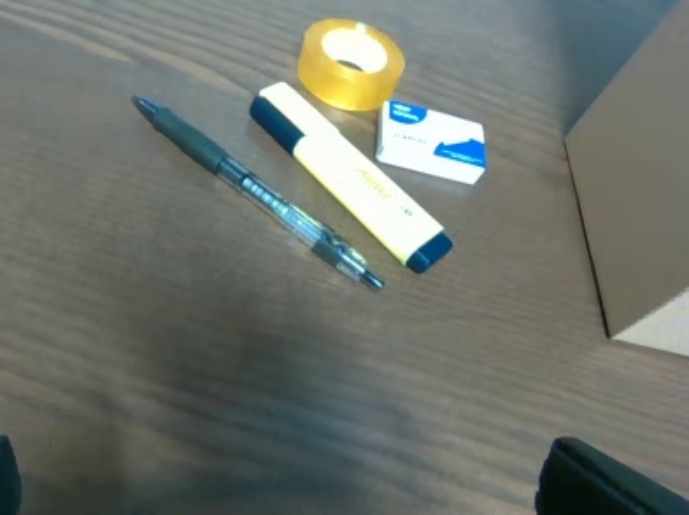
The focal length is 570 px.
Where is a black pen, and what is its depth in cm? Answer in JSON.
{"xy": [202, 149], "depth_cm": 25.5}
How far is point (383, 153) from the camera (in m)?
0.280
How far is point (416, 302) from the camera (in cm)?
24.4
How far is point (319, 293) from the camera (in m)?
0.236
